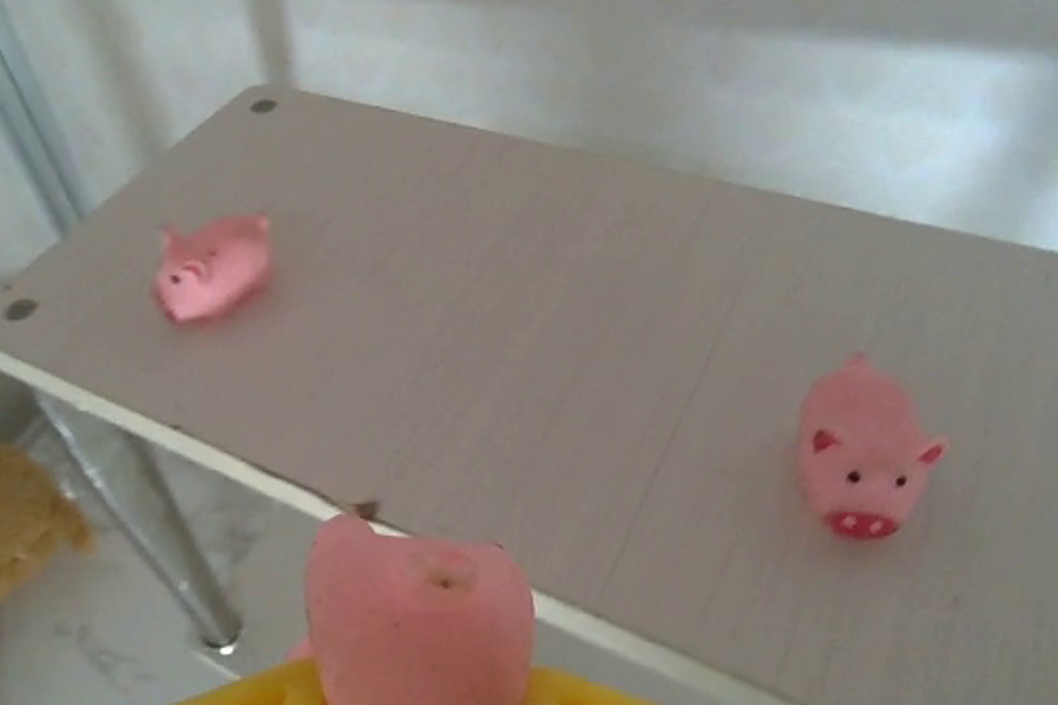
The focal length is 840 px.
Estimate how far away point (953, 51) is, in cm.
37.8
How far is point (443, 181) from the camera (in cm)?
35.3
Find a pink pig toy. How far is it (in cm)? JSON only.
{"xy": [868, 456], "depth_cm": 21.2}
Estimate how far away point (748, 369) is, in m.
0.267
